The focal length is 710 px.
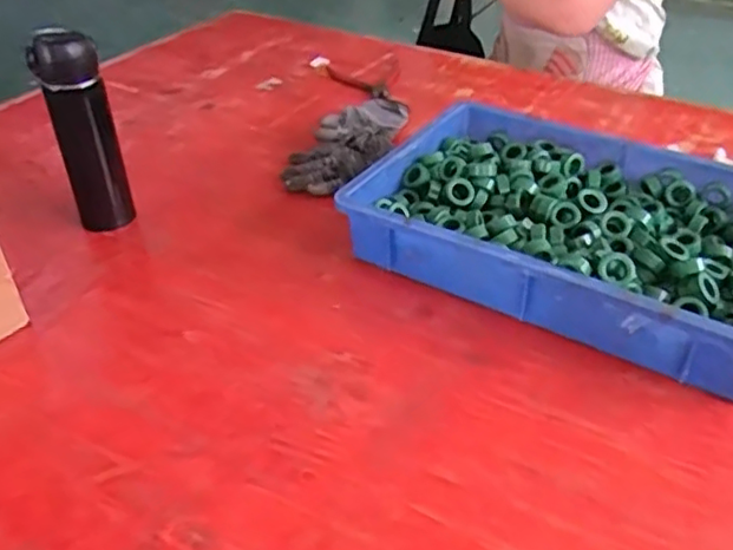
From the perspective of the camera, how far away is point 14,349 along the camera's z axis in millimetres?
659

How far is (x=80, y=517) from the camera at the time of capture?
51.3cm

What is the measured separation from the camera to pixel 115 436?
573mm

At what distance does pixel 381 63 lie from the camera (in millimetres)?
1210

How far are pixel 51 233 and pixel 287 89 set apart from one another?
1.527 feet

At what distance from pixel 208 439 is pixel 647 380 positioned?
14.76 inches

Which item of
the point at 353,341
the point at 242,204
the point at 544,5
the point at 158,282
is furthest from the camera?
the point at 544,5

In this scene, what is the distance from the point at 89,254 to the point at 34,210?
0.126 meters

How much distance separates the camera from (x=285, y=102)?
1.090m

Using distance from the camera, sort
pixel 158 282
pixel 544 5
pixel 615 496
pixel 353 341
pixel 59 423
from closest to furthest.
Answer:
pixel 615 496 → pixel 59 423 → pixel 353 341 → pixel 158 282 → pixel 544 5

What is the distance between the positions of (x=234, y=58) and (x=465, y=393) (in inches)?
34.01

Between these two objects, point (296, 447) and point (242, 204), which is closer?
point (296, 447)

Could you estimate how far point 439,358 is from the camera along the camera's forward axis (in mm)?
635

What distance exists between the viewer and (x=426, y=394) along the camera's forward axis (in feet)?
1.971

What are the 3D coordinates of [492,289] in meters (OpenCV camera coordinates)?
(0.121, 0.014, 0.677)

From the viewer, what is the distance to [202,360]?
0.643 metres

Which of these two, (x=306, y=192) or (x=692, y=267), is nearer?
(x=692, y=267)

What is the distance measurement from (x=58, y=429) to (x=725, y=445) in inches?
21.06

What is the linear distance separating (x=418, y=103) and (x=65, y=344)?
672mm

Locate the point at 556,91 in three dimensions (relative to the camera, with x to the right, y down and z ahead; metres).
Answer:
(0.300, -0.289, 1.117)

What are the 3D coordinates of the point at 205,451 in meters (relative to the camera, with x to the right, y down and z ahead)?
(-0.125, 0.137, 0.558)

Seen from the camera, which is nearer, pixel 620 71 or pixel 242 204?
pixel 242 204

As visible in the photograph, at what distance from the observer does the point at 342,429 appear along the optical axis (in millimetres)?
577
